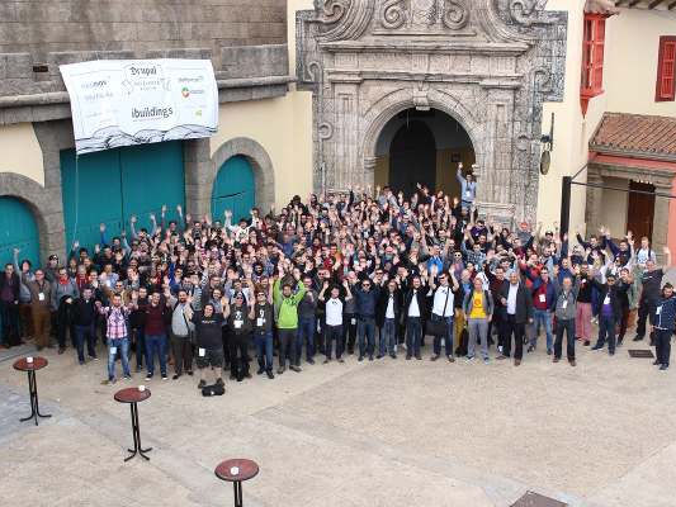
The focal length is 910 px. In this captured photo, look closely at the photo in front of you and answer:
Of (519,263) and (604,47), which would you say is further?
(604,47)

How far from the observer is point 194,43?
1919cm

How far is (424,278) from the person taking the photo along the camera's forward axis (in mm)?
14679

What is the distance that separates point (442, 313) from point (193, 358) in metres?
4.14

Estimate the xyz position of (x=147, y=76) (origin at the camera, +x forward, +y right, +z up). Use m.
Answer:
(17.06, -3.57, 3.32)

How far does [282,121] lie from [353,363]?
8.08 meters

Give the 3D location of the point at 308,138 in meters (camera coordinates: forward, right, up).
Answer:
(21.34, -0.68, 2.69)

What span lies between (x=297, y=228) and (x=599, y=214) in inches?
288

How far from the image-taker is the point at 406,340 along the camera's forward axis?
49.6ft

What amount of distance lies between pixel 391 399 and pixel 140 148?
26.2 feet

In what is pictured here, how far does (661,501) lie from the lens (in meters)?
10.5

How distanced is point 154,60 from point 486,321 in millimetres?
8030

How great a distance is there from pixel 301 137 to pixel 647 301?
933cm

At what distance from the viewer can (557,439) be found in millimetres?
11982

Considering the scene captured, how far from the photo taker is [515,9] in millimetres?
18216

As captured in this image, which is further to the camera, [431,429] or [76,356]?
[76,356]

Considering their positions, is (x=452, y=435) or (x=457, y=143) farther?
(x=457, y=143)

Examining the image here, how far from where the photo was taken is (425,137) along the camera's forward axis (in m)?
24.9

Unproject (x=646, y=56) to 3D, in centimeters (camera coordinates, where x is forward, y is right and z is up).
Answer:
(2148, 728, 466)

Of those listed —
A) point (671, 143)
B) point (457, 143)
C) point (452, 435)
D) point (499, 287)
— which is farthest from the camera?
point (457, 143)

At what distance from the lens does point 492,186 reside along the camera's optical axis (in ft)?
63.8

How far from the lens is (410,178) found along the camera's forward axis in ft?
81.1

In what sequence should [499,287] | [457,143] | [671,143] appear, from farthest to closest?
[457,143]
[671,143]
[499,287]
